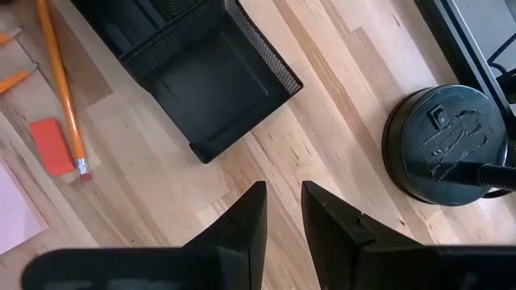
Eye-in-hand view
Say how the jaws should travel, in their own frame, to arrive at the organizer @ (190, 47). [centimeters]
7.8cm left, 5.6cm up, 16.5cm forward
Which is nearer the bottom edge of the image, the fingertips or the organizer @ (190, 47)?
the fingertips
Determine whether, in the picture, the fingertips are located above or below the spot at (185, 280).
above
